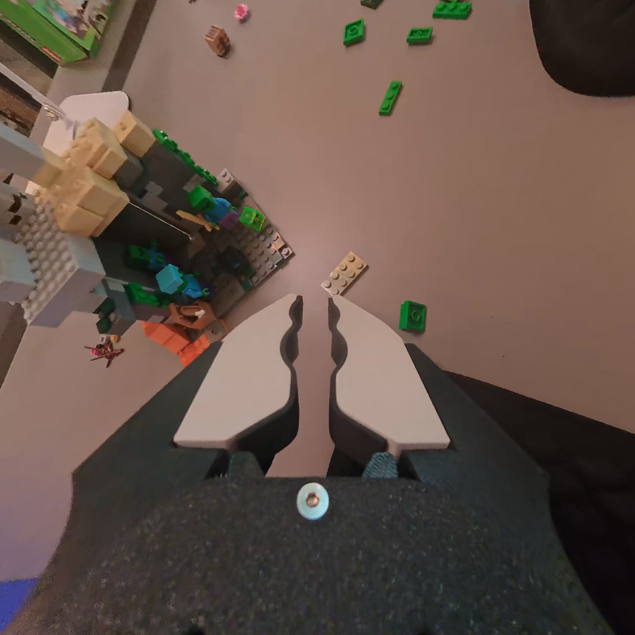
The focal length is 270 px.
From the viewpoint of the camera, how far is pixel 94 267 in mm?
145

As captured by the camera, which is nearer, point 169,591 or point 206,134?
point 169,591

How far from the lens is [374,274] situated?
18.1 cm

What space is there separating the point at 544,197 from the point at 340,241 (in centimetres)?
12.1

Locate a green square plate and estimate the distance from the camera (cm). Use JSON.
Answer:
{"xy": [413, 315], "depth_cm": 16.2}

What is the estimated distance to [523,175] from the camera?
157 millimetres

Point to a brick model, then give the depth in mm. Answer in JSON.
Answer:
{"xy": [154, 233], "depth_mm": 213}

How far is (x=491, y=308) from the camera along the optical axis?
0.502 feet

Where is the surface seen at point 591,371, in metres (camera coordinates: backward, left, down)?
(-0.133, -0.137, 0.027)

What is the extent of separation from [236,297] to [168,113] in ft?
0.79

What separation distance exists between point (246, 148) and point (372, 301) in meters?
0.18

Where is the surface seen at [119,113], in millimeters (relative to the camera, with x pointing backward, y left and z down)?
(-317, 235, -242)

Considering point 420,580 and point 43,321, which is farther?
point 43,321

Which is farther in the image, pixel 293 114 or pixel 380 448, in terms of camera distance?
pixel 293 114

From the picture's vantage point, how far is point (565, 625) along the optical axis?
37 millimetres

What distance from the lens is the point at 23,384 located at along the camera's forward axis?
307mm

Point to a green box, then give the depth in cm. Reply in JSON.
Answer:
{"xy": [51, 31], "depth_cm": 33.8}

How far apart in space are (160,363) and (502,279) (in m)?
0.27

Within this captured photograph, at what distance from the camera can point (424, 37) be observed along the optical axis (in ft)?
0.62

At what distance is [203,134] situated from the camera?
26.4 centimetres
